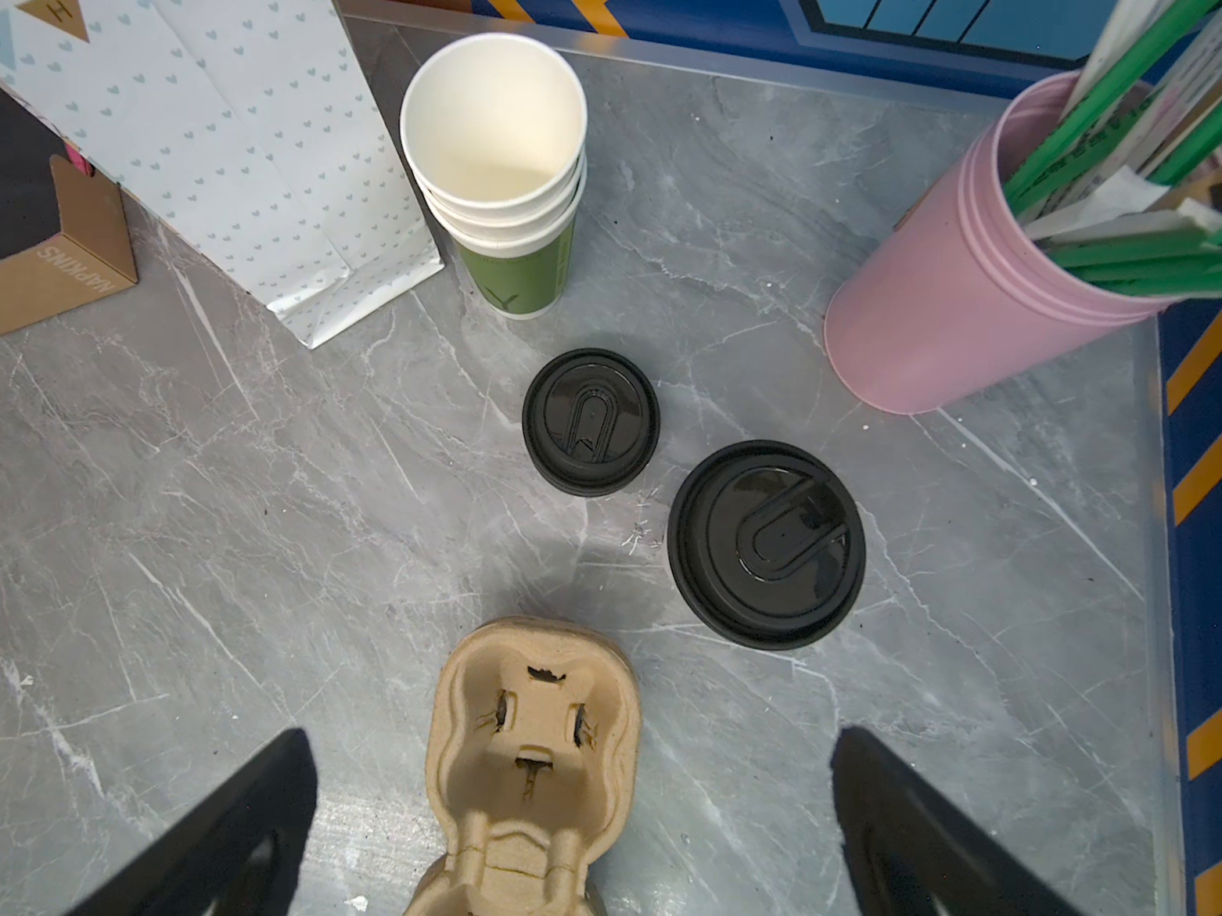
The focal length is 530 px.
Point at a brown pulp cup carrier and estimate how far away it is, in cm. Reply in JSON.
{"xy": [535, 731], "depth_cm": 30.4}
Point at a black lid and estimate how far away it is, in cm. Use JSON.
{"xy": [764, 519], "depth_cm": 23.4}
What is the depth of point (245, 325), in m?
0.381
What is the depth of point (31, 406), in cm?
37.0
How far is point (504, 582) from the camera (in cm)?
34.7
